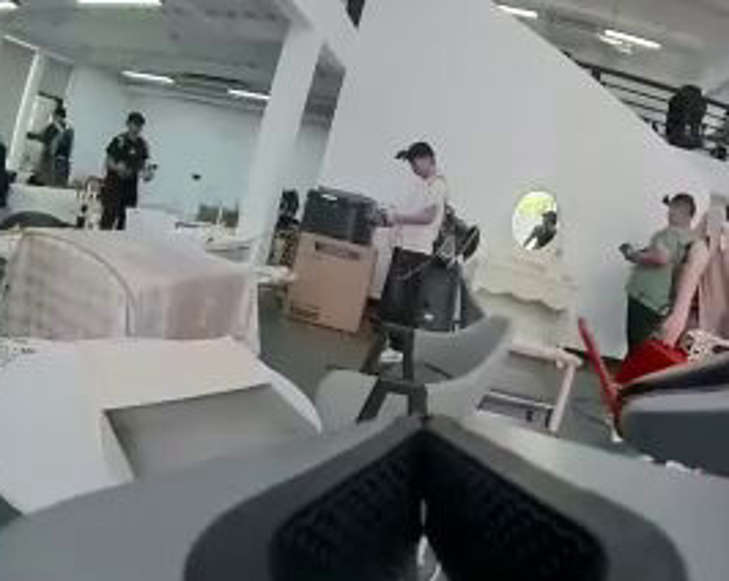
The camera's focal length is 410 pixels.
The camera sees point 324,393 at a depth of 1.2 m.
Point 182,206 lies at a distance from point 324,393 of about 4.9 m.
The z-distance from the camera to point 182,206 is 5.3 m.
